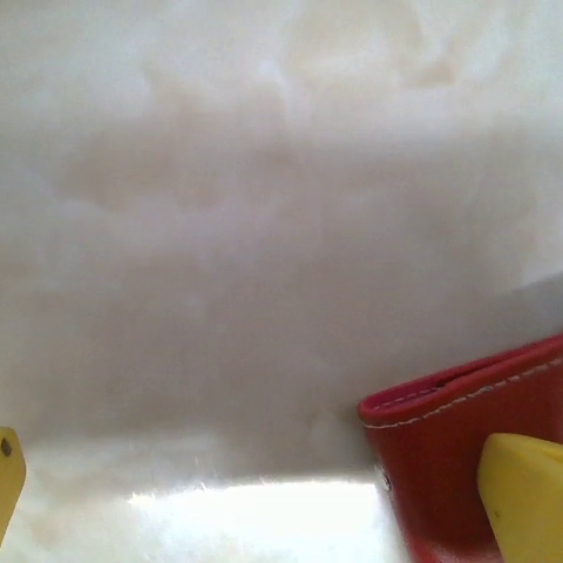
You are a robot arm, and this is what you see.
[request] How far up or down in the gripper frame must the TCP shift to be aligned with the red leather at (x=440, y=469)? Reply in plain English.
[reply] Shift 0.6 cm down to line up.
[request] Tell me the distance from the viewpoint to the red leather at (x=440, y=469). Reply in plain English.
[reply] I'd say 9.8 cm.
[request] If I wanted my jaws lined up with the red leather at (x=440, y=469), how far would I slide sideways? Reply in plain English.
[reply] 4.0 cm to the right, roughly.
